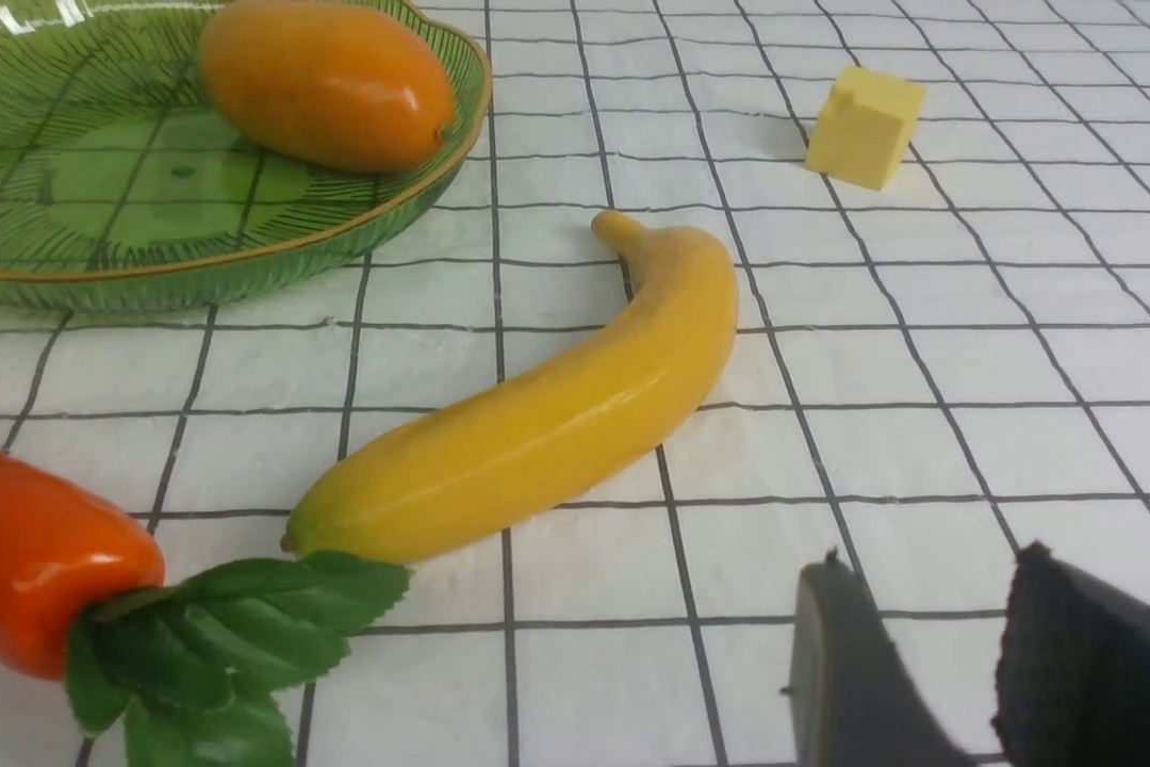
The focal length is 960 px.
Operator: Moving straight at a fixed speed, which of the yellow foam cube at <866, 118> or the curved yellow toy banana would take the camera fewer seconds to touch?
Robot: the curved yellow toy banana
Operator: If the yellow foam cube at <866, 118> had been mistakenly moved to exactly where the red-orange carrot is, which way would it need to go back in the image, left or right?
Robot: right
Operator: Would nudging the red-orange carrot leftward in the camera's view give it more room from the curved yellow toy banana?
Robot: yes
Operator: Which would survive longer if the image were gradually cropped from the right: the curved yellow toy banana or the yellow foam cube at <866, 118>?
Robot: the curved yellow toy banana
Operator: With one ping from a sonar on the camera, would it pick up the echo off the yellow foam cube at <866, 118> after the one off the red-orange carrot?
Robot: yes
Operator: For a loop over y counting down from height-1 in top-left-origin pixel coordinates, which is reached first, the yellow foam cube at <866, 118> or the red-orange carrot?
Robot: the red-orange carrot
